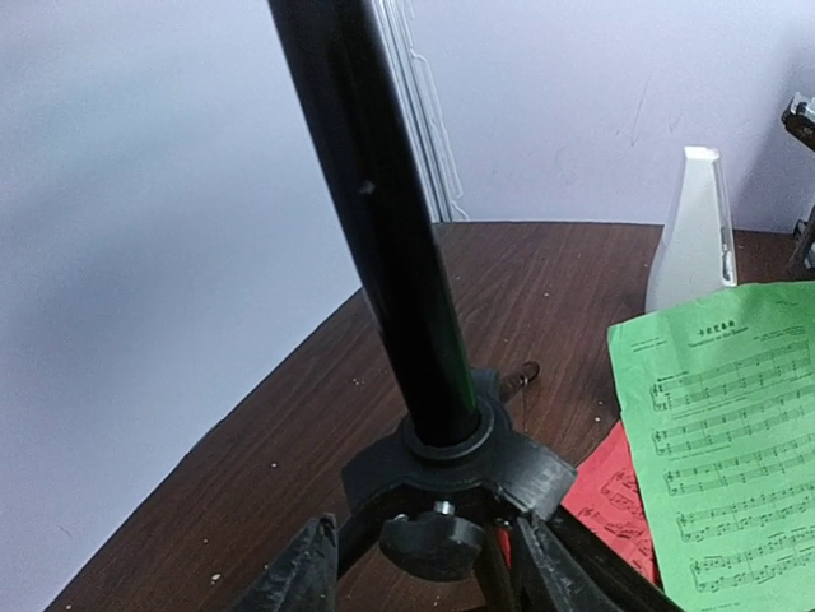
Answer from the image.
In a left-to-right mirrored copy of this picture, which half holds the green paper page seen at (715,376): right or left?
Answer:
left
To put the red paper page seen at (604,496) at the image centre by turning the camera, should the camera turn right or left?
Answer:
right
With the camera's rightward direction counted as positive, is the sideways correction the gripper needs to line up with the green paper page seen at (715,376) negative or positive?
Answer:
positive
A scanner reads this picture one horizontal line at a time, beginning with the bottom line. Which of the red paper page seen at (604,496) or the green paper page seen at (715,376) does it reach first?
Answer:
the red paper page
